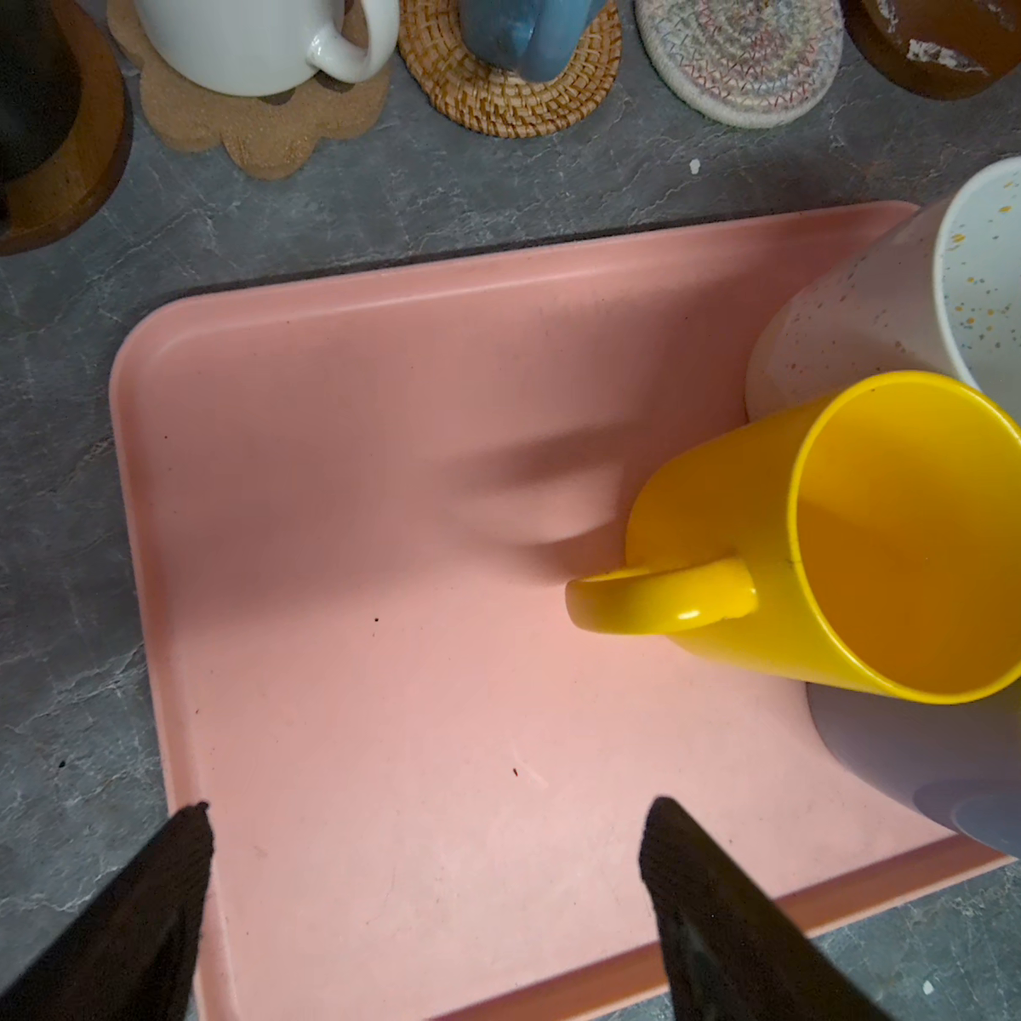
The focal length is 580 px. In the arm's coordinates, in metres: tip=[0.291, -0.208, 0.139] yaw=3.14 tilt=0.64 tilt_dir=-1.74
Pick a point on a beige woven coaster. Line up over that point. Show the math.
Beige woven coaster: pixel (498, 104)
Spot straight below the gripper: (380, 709)
Error right in the picture ≈ 0.051 m
Error up in the picture ≈ 0.242 m
Picture right, in the arm's axes = (cos(yaw), sin(yaw)) = (cos(3.14), sin(3.14)) = (-1.000, 0.002)
Picture up, in the arm's axes = (-sin(yaw), cos(yaw)) = (-0.002, -1.000)
Move = error right × picture right + error up × picture up = 0.051 × (-1.000, 0.002) + 0.242 × (-0.002, -1.000) = (-0.051, -0.242) m
Goal = tip + move = (0.291, -0.208) + (-0.051, -0.242) = (0.240, -0.450) m
Distance to move = √((-0.051)² + (-0.242)²) = 0.247 m
Lined up to begin with (within 0.02 m)? 0.247 ≥ 0.02, so no
